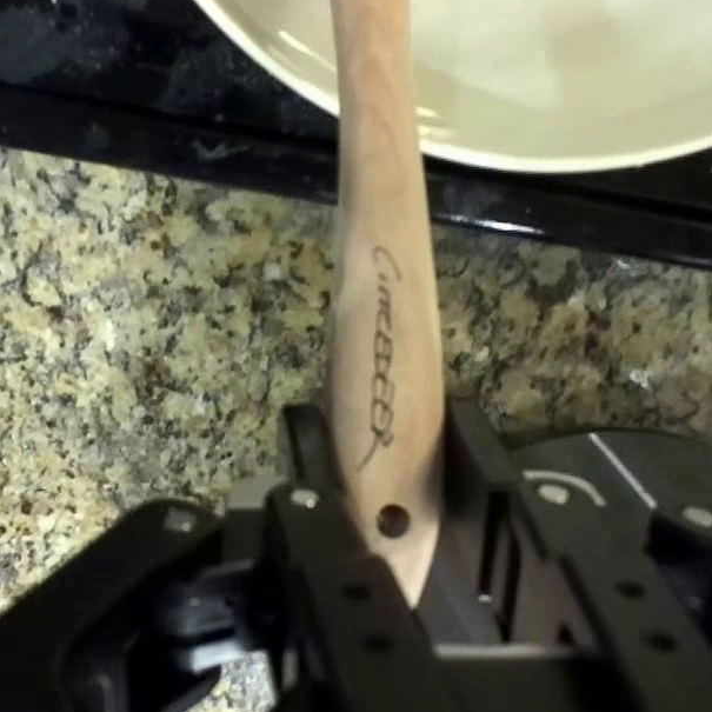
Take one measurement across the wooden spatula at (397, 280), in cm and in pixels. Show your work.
Real span ≈ 1.9 cm
Edge pixels: (338, 281), (435, 280)
Apparent span = sqrt((435 - 338)^2 + (281 - 280)^2) = 97 px
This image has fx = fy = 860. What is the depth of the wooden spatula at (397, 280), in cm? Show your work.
Depth = focal length * real span / apparent span = 860 * 1.9 / 97 = 16.8 cm
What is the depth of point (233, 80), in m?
0.298
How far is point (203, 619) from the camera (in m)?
0.118
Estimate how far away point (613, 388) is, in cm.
41.0
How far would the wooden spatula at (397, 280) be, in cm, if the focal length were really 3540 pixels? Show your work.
Depth = focal length * real span / apparent span = 3540 * 1.9 / 97 = 69.3 cm
